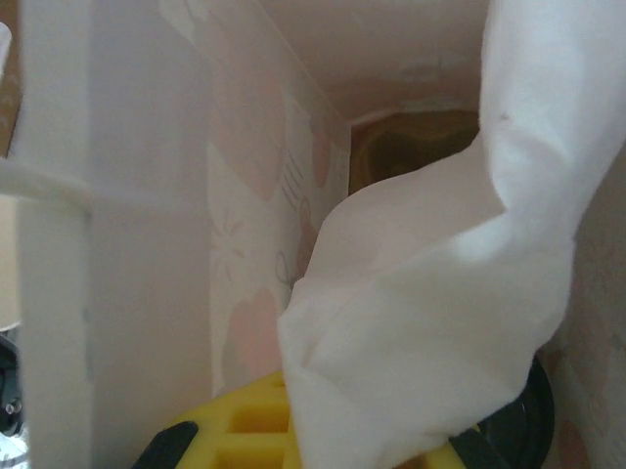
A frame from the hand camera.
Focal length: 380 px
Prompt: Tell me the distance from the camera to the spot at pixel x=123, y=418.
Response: The range from the camera to the spot at pixel x=123, y=418 is 68 millimeters.

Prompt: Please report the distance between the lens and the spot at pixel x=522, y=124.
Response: Looking through the camera, the spot at pixel x=522, y=124 is about 60 millimeters away.

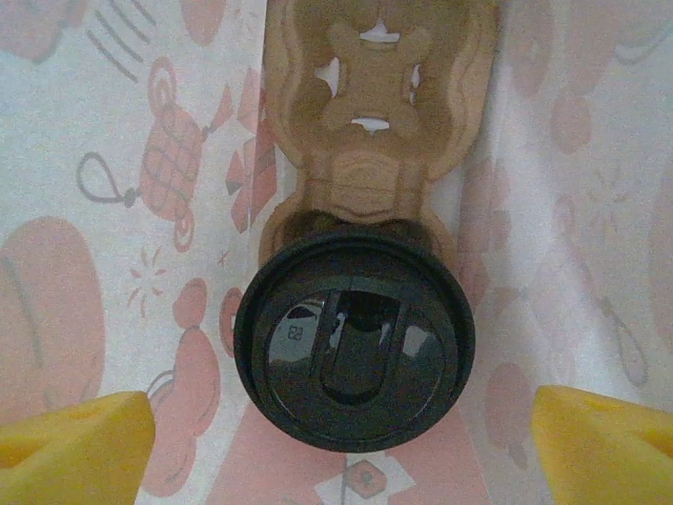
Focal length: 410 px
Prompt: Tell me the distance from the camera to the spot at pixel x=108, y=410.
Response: The range from the camera to the spot at pixel x=108, y=410 is 80 millimeters.

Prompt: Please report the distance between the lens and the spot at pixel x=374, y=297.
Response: Looking through the camera, the spot at pixel x=374, y=297 is about 137 millimeters away.

